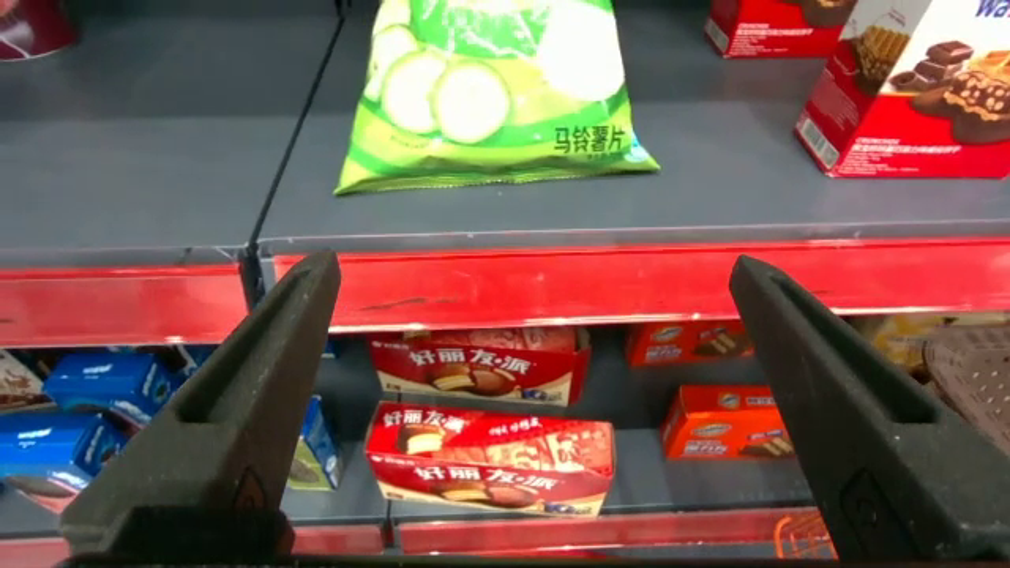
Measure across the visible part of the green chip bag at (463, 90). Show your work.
Actual span ≈ 13.2 cm
Edges: (364, 97), (624, 81)
Span in the image = √((624 − 364)² + (97 − 81)²) = 260 px
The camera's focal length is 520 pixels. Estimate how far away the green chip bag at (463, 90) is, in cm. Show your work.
Distance = focal length × actual span / span in the image = 520 × 13.2 / 260 = 26.4 cm
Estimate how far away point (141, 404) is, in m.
0.538
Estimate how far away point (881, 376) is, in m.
0.084
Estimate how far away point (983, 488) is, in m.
0.066
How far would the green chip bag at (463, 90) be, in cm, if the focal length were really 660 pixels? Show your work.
Distance = focal length × actual span / span in the image = 660 × 13.2 / 260 = 33.5 cm
